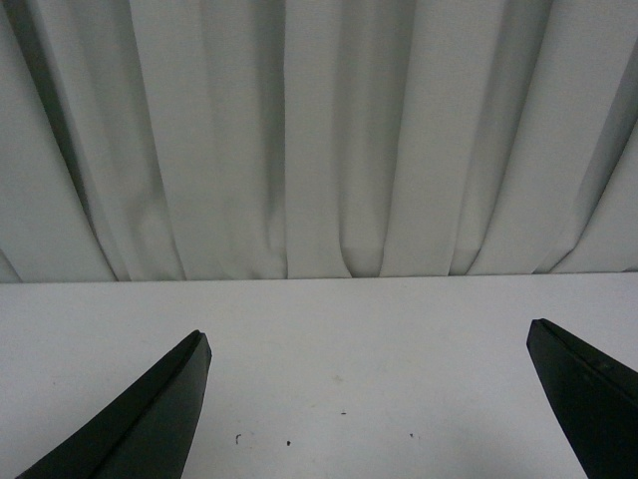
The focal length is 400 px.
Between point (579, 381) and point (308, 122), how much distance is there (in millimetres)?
356

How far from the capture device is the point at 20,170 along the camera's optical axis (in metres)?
0.443

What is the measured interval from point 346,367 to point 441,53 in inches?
12.74

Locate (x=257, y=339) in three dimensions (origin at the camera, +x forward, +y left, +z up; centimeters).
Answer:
(46.2, 7.2, -11.1)

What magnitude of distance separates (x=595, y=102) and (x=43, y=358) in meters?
0.642

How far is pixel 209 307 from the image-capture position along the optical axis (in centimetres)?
51.0

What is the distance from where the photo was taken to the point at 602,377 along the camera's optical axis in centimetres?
7.2

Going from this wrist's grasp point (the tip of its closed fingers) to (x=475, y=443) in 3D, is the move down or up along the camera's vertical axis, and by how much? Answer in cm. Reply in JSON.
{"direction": "down", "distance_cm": 15.3}

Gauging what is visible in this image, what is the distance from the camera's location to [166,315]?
19.58 inches

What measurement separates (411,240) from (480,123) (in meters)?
0.162

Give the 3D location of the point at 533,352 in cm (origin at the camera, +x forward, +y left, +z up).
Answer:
(9.5, -5.2, -2.6)

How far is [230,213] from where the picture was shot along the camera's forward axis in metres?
0.478

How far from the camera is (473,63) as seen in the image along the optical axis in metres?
0.365

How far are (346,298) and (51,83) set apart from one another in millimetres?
411

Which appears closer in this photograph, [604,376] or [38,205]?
[604,376]

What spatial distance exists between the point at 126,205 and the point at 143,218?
1.16 inches

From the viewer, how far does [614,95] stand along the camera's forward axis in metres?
0.385

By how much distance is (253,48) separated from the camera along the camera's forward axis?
0.371 m

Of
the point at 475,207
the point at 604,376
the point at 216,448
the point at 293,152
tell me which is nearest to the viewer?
the point at 604,376

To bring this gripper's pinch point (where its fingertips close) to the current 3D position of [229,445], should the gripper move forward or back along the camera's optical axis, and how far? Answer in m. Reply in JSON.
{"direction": "forward", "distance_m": 0.247}

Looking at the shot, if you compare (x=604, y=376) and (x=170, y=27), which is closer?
(x=604, y=376)

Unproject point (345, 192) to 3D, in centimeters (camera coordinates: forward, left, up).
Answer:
(46.7, -3.1, 6.1)

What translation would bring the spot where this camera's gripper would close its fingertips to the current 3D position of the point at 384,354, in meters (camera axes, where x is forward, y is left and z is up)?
(0.337, -0.064, -0.099)

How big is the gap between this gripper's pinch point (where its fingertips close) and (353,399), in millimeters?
316

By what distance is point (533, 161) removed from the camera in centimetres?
42.9

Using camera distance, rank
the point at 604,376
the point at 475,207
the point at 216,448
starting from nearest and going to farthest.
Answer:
the point at 604,376 → the point at 216,448 → the point at 475,207
